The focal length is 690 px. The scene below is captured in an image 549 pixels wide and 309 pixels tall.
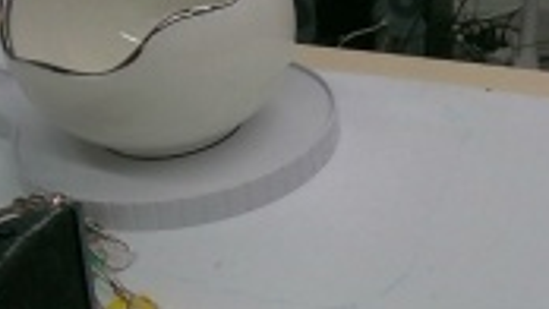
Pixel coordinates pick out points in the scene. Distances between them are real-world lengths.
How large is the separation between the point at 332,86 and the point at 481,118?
9.4cm

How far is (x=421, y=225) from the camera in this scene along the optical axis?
11.51 inches

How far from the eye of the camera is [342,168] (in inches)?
13.34

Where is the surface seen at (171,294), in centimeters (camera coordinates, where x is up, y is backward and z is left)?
(-5.5, -27.0, 3.9)

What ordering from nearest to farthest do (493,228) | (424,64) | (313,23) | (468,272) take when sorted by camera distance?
(468,272)
(493,228)
(424,64)
(313,23)

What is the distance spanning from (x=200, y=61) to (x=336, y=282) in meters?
0.106

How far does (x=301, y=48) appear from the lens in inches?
20.11

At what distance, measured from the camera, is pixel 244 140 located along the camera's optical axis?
1.124 feet

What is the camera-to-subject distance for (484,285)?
0.839 ft

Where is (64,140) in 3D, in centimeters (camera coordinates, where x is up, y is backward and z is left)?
(0.6, -35.8, 10.4)

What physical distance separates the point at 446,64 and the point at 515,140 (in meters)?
0.132

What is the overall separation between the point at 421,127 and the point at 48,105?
0.607ft

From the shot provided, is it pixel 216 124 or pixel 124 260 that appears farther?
pixel 216 124

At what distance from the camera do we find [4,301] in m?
0.069

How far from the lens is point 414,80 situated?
1.389ft

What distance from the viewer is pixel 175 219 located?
307 millimetres

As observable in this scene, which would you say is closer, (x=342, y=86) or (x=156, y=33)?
(x=156, y=33)

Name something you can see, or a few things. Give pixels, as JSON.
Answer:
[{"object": "bowl", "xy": [149, 26]}]
